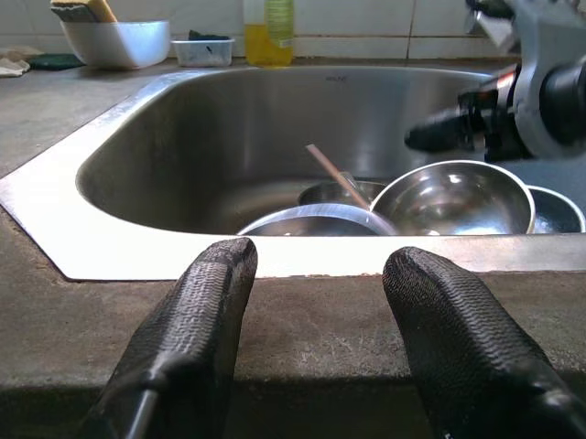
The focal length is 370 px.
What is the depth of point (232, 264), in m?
0.091
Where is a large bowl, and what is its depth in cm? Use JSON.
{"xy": [119, 45], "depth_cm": 46.0}
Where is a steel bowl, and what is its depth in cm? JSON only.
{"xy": [456, 197], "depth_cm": 38.1}
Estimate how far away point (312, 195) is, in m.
0.541
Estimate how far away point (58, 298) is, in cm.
11.1
